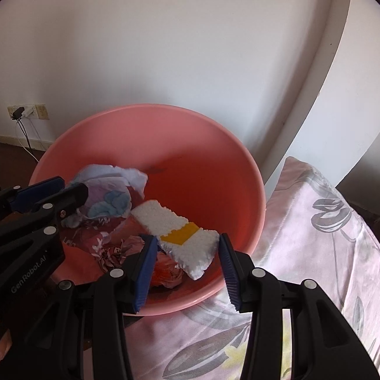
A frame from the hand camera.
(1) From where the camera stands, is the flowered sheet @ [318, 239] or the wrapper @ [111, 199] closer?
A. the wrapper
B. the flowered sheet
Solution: A
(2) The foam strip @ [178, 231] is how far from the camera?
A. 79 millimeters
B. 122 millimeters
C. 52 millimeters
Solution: B
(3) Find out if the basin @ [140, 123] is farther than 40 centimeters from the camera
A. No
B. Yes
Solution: A
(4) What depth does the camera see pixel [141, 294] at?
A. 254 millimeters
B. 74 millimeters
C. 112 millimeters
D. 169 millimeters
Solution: B
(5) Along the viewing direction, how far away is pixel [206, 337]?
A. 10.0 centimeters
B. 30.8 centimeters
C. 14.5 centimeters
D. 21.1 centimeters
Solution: A
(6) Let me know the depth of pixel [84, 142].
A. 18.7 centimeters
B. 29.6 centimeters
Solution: A
